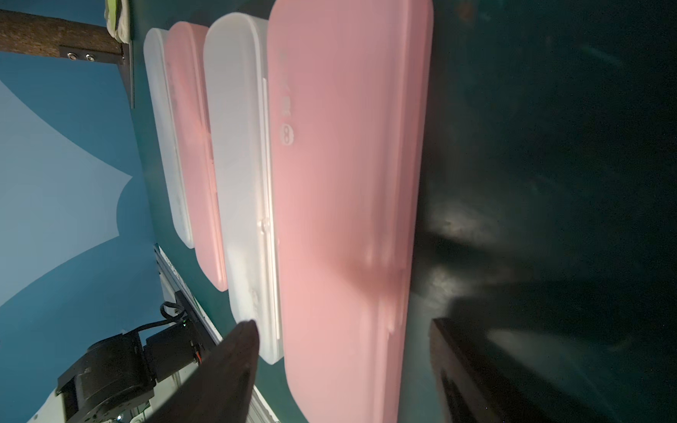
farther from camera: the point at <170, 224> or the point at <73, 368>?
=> the point at <170, 224>
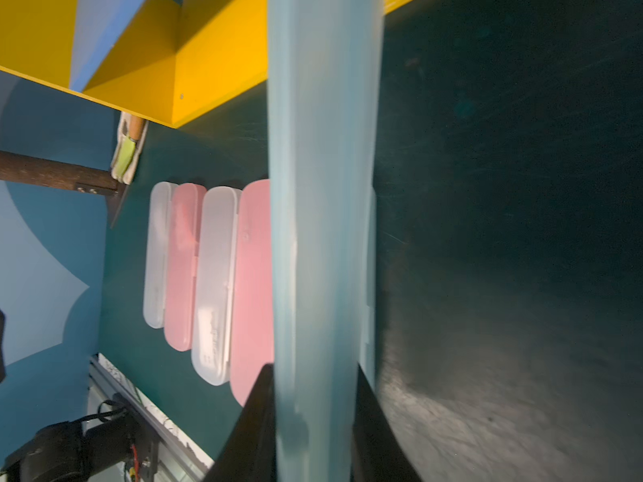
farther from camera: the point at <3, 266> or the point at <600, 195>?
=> the point at <3, 266>
